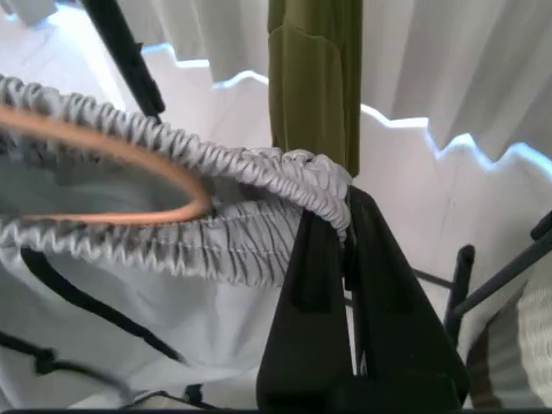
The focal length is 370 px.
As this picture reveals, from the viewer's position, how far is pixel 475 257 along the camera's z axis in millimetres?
1014

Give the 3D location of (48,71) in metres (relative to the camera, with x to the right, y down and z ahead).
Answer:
(-0.889, -0.532, 1.513)

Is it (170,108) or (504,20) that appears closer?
(504,20)

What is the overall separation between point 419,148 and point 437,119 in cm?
11.3

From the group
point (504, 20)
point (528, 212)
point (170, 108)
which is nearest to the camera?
point (504, 20)

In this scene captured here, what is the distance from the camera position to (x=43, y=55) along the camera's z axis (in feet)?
5.12

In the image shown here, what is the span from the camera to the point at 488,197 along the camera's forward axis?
1111mm

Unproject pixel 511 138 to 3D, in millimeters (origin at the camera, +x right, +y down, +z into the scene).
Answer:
(737, -215, 1094)

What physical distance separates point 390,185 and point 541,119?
18.80 inches

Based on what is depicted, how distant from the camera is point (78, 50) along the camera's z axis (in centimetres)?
156.1

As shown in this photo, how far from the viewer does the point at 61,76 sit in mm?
1493

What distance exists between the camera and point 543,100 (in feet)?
3.16

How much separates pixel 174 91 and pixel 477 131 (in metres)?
1.08

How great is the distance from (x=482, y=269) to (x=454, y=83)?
0.54 meters

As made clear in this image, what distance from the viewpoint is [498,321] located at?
727 mm

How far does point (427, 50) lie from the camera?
39.20 inches

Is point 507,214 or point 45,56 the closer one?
point 507,214

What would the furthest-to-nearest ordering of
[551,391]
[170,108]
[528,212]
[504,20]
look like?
[170,108]
[528,212]
[504,20]
[551,391]

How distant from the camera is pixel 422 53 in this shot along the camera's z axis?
101.0cm

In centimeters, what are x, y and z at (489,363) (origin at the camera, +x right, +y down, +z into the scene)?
(44.0, 32.5, 72.2)

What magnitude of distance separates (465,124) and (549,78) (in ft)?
0.86

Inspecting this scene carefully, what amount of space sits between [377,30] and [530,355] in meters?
0.88
